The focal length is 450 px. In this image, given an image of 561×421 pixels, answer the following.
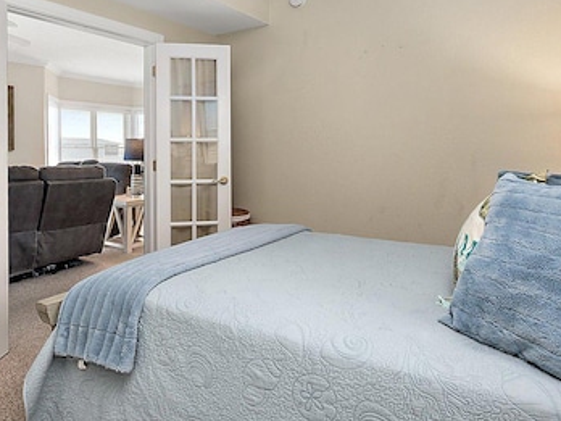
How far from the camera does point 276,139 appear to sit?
12.6 ft

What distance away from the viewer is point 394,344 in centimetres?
112

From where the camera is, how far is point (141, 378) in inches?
52.5

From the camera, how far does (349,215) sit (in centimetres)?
360

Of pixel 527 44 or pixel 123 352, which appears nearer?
pixel 123 352

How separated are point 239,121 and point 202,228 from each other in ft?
3.51

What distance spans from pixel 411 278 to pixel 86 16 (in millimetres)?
2578

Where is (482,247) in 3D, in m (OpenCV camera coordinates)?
(0.49, 0.09, 1.21)

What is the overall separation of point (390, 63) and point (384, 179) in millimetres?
843

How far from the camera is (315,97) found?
143 inches

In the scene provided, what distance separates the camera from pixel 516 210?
48.4 inches

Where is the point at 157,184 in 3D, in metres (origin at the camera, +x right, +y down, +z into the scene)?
(-0.99, -0.21, 3.42)

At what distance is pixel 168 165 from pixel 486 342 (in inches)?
109

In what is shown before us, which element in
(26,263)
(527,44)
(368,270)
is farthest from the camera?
(26,263)

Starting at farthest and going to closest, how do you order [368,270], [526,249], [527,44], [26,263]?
1. [26,263]
2. [527,44]
3. [368,270]
4. [526,249]

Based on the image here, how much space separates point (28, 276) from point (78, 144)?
438 centimetres

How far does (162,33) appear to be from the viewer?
11.3 ft

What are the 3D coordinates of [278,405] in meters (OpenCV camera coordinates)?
(-0.02, 0.49, 1.16)

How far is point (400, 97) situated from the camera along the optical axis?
333 cm

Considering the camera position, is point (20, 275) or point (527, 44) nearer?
point (527, 44)

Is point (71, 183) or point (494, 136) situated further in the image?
point (71, 183)

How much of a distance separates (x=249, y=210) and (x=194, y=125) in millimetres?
971

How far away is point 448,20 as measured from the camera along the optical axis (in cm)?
314
